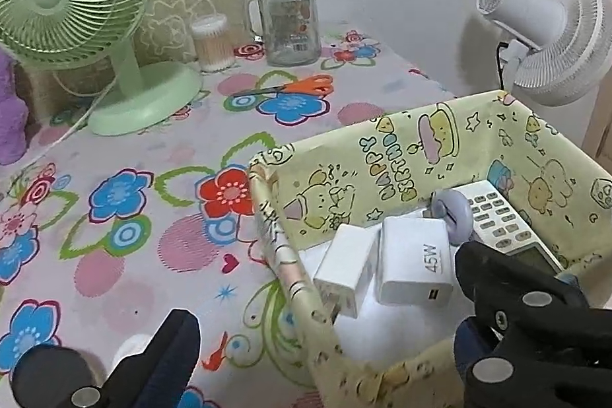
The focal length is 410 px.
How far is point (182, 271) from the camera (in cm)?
30.1
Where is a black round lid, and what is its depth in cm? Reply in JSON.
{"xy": [46, 374], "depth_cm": 21.2}
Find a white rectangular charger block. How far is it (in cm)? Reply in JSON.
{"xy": [416, 272], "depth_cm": 24.1}
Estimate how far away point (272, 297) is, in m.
0.28
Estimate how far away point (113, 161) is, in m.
0.42
